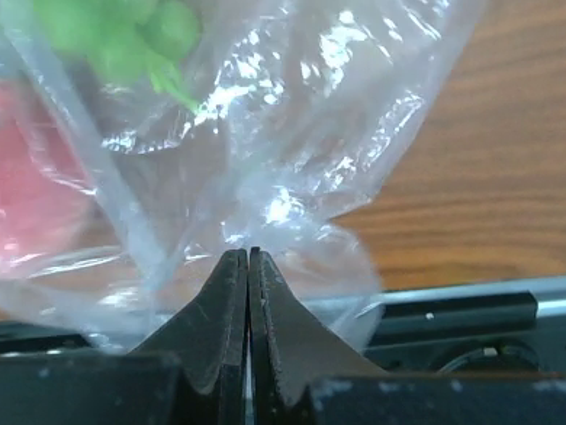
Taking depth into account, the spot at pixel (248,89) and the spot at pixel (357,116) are 49 mm apart.
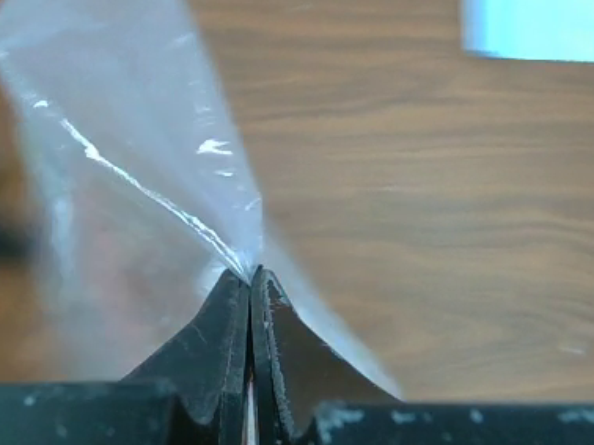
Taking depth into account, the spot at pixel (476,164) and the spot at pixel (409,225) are 71 mm apart.
